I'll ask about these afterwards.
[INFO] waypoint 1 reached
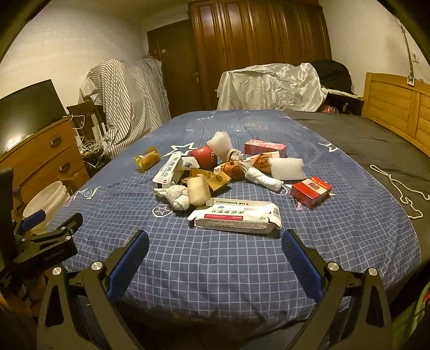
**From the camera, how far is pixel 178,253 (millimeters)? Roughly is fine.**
216 mm

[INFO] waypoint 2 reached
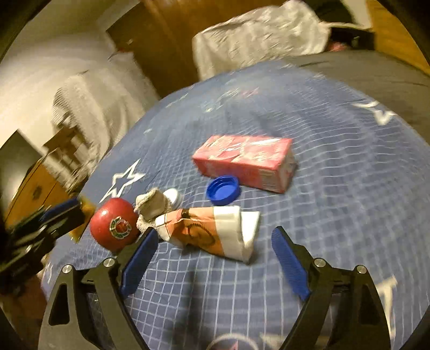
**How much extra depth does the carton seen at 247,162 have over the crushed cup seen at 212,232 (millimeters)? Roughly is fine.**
37 mm

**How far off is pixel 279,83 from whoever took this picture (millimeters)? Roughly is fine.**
363 mm

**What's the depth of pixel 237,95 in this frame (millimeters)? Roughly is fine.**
403 mm

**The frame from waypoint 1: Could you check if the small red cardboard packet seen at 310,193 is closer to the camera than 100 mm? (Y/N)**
N

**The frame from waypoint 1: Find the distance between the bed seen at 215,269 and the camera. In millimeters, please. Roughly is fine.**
193 mm

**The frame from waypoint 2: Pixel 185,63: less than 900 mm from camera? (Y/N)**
N

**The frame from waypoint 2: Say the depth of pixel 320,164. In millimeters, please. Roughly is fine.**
148 mm

